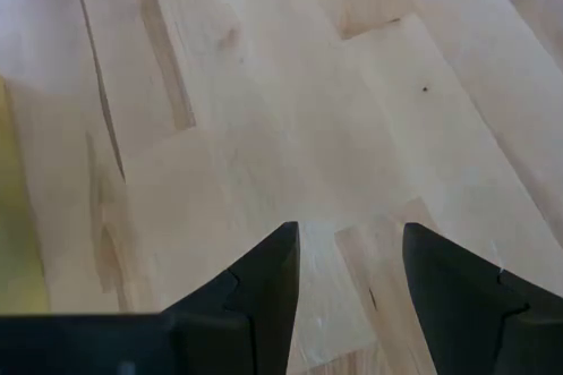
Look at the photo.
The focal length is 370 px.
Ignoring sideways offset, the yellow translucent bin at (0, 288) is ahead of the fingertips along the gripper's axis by 29 mm.
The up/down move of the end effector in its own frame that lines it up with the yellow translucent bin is 41 mm down.
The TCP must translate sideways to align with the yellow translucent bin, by 143 mm left.
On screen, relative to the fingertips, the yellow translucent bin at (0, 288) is lower.
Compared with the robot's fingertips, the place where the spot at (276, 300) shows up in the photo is lower.
